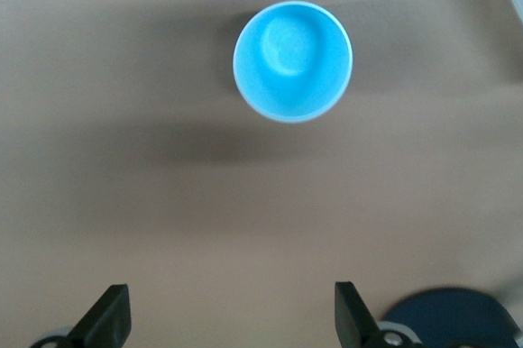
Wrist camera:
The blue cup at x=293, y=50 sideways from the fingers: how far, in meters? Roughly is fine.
Roughly 0.04 meters right.

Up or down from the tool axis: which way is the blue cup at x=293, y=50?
The gripper should go up.

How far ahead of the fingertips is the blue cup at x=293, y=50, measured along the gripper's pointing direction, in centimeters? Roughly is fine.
Estimated 14 centimeters.

